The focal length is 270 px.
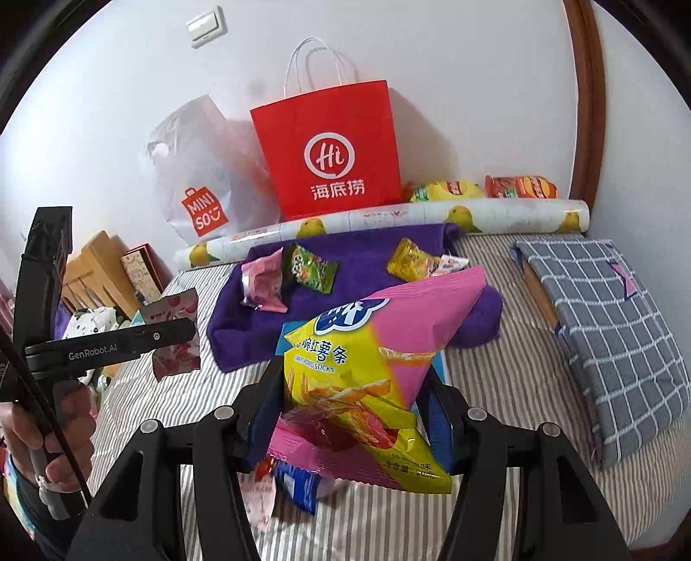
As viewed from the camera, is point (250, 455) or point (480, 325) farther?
point (480, 325)

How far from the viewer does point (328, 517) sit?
0.171 metres

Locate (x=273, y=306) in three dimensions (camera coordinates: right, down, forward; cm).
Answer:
(-10.9, 1.8, 36.2)

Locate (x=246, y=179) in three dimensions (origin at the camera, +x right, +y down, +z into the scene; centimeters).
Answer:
(-19.6, -21.4, 43.7)

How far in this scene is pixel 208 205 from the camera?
0.445 m

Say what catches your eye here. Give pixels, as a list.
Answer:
- grey checked pillow (605,310)

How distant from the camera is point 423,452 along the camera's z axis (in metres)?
0.083

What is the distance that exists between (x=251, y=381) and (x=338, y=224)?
277 mm

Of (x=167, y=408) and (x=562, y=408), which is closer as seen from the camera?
(x=562, y=408)

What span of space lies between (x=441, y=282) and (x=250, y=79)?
56.8cm

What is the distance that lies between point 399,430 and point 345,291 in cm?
29.4

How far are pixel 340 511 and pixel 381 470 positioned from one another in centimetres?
14.8

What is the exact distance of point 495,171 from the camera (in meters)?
0.488

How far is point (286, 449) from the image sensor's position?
10.4 cm

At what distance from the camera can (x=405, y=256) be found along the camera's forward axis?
339mm

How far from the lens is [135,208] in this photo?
0.591 m

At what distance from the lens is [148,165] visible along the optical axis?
358 mm

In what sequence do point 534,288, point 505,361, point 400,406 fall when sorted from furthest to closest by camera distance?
point 534,288
point 505,361
point 400,406
